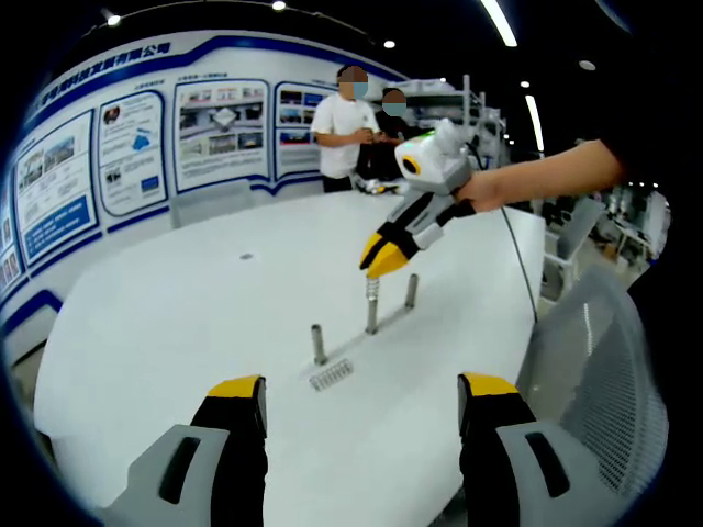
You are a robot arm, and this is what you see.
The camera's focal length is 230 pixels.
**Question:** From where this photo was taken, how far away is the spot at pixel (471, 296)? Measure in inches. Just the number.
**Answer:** 16.0

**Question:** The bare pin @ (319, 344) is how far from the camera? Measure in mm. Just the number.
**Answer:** 255

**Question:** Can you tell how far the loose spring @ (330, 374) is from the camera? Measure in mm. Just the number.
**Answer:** 250

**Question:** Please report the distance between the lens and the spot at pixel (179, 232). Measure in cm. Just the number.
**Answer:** 76.0

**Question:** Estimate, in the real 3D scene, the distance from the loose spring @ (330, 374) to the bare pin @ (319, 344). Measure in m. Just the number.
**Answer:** 0.039

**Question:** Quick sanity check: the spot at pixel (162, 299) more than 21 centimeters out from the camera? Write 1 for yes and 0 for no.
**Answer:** 1

